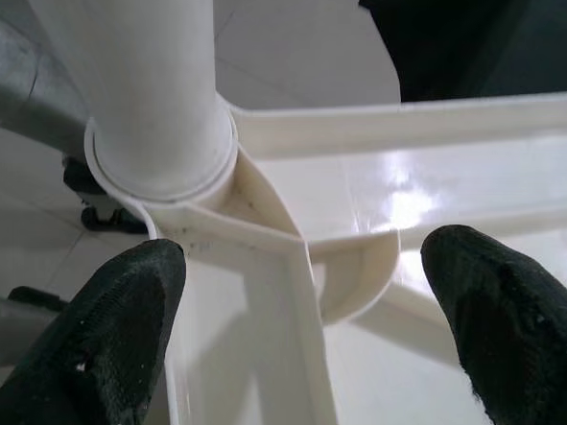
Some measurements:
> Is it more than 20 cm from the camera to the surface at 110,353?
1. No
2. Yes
1
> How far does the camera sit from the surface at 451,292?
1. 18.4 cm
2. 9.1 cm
2
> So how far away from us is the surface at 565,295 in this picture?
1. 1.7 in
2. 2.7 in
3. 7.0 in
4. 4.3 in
2
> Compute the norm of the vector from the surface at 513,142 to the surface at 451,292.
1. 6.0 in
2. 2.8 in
1
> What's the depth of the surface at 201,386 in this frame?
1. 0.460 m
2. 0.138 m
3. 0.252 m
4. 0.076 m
2
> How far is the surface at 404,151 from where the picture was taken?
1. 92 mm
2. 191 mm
2
